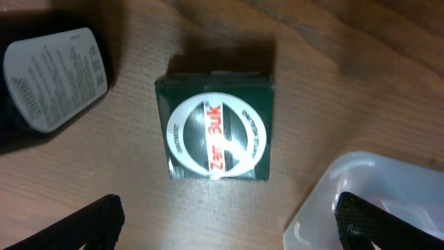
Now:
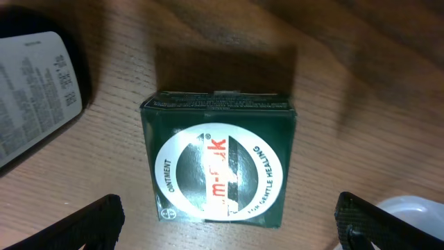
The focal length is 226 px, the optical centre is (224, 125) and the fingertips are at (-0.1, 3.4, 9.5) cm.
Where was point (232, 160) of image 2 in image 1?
[226, 122]
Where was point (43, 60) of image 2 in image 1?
[82, 49]
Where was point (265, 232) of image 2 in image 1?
[255, 185]
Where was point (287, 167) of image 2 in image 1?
[270, 127]
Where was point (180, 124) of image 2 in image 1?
[185, 94]
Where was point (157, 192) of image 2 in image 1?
[169, 154]
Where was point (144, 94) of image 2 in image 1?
[155, 76]
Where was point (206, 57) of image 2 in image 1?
[204, 44]
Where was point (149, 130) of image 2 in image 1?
[162, 100]
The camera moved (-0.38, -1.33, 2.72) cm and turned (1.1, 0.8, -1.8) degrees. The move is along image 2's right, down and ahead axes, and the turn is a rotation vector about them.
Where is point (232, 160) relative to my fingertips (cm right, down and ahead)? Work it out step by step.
Same point in image 1: (226, 122)
Lens distortion: small
Corrected for the turn = (226, 122) rotated by (-1.1, -0.8, 1.8) degrees = (223, 126)
Disparity in y = 126 - 160 = -34 px
Pixels from centre = 126 - 125 = 1 px
Depth = (focal length * move down - pixels from centre * move ahead) / disparity = (226 * (-1.33) - 1 * 2.72) / (-34) = (-300.58 - 2.72) / (-34) = -303.3 / (-34) = 8.9 cm
Right of the camera = (x - centre x) * depth / focal length = (232 - 224) * 8.9 / 226 = 0.3 cm
Down from the camera = (y - centre y) * depth / focal length = (160 - 125) * 8.9 / 226 = 1.4 cm
Offset = (right, down, depth) - fingertips = (0.3, 1.4, 8.9) - (-0.1, 3.4, 9.5) = (0.4, -2.0, -0.6) cm
Between the fingers? no
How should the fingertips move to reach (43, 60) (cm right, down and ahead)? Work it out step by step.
Same point in image 1: (82, 49)
Lens distortion: small
Corrected for the turn = (82, 49) rotated by (-1.1, -0.8, 1.8) degrees = (81, 49)
Disparity in x = 81 - 43 = 38 px
Pixels from centre = 81 - 224 = -143 px
Depth = (focal length * move right - pixels from centre * move ahead) / disparity = (226 * (-0.38) - (-143) * 2.72) / 38 = (-85.88 - (-388.96)) / 38 = 303.08 / 38 = 8.0 cm
Right of the camera = (x - centre x) * depth / focal length = (43 - 224) * 8.0 / 226 = -6.4 cm
Down from the camera = (y - centre y) * depth / focal length = (60 - 125) * 8.0 / 226 = -2.3 cm
Offset = (right, down, depth) - fingertips = (-6.4, -2.3, 8.0) - (-0.1, 3.4, 9.5) = (-6.3, -5.7, -1.5) cm
Between the fingers? no
